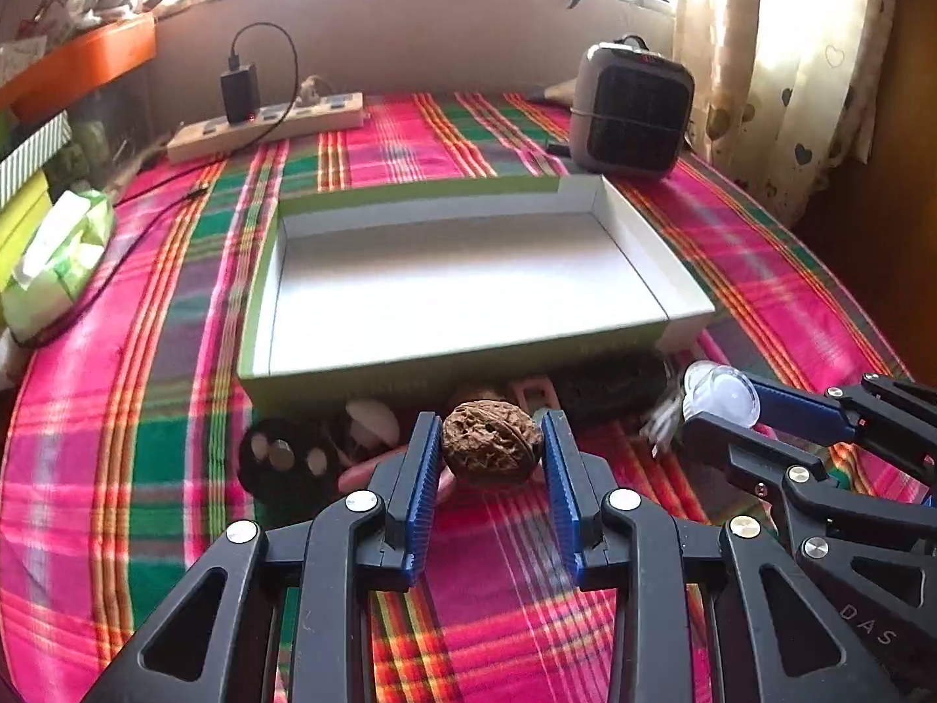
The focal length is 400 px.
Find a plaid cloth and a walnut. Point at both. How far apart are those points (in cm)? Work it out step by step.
Plaid cloth: at (473, 654), depth: about 11.1 cm
Walnut: at (491, 444), depth: about 10.4 cm
Gap in the image plane: about 9.1 cm
Depth gap = 11.1 - 10.4 = 0.7 cm
Straight-line distance = sqrt(gap in the image plane^2 + depth gap^2) = sqrt(9.1^2 + 0.7^2) = 9.1 cm
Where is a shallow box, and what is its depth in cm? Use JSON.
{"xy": [393, 293], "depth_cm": 23.1}
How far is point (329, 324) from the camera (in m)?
0.210
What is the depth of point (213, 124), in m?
0.374
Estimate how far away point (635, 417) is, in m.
0.192
